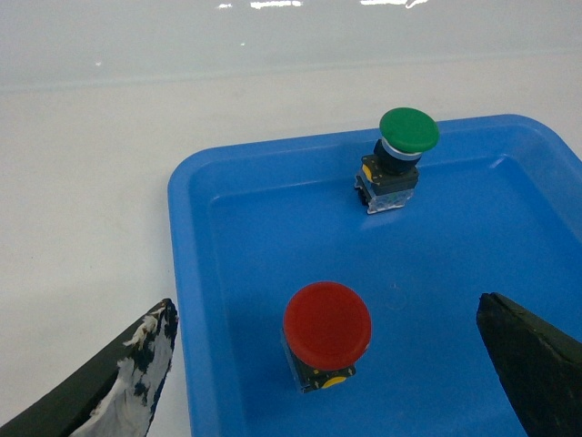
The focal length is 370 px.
What depth does the camera see the spot at <509, 260> at?
0.280 meters
Kindly provide the distance between the shallow blue tray seen at <227, 273> and the red button seen at <327, 324>.
0.109 meters
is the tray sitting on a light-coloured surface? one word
Yes
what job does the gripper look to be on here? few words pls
Picking push buttons from a tray
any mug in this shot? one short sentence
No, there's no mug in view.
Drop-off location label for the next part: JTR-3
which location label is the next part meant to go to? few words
Location JTR-3
Which is nearer to us in this shot, the green button seen at <406, 132> or the red button seen at <327, 324>?
The red button
